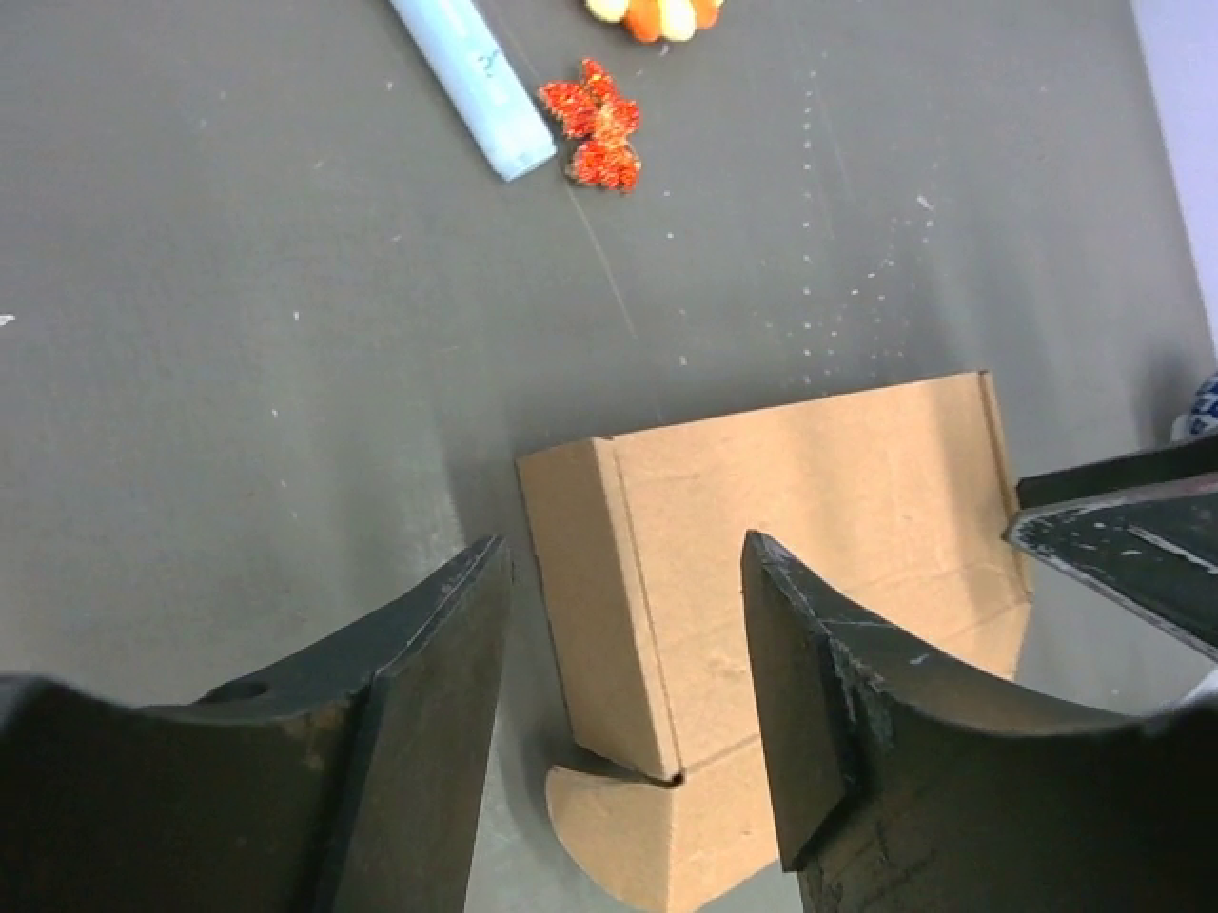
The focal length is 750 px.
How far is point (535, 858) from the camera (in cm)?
21.9
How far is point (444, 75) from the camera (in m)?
0.23
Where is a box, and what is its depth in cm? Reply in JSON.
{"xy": [882, 485], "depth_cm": 25.0}
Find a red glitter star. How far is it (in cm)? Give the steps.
Pixel: (594, 115)
Opposite edges: (582, 83), (621, 190)
Span in pixels = √((621 - 582)² + (190 - 83)²) = 114 px
Actual span ≈ 3.8 cm
Depth = focal length × actual span / span in pixels = 750 × 3.8 / 114 = 25.0 cm
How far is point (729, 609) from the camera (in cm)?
20.7
